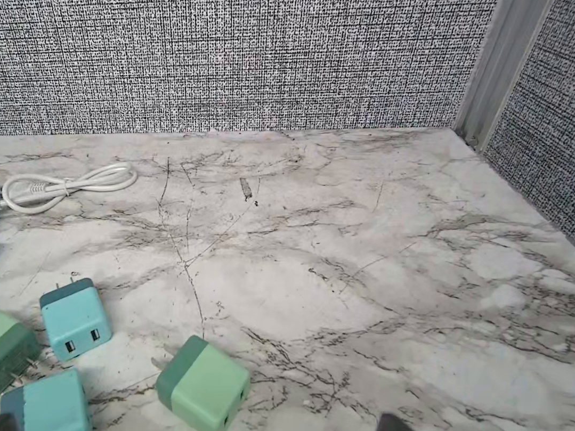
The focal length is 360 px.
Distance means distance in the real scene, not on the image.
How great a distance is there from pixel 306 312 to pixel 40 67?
0.51 m

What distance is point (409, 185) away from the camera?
0.45m

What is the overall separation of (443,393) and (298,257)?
14.0cm

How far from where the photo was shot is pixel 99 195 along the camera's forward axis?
14.90 inches

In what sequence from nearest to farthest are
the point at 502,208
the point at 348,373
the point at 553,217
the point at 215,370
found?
the point at 215,370, the point at 348,373, the point at 502,208, the point at 553,217

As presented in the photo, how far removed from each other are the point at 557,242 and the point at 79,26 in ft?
1.96

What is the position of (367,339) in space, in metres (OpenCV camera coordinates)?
(0.054, 0.085, 0.279)

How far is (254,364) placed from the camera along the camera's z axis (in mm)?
247

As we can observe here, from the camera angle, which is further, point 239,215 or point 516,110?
point 516,110

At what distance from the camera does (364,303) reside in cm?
30.4

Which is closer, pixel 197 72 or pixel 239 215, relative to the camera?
pixel 239 215

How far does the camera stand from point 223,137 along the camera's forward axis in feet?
1.69

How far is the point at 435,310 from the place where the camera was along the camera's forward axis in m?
0.31

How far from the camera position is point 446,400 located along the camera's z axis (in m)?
0.25

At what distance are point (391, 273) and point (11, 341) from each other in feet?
0.98

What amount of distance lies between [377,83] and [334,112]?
0.220 feet

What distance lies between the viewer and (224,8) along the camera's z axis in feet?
1.60

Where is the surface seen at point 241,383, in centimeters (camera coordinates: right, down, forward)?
(-2.9, 9.4, 20.9)

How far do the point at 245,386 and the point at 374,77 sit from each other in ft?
1.57

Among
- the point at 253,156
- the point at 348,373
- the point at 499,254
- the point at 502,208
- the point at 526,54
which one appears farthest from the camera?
the point at 526,54

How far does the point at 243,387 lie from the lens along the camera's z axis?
0.687ft

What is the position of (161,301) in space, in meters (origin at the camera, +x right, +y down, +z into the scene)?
(-0.104, 0.066, 0.276)

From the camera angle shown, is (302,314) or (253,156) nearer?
(302,314)
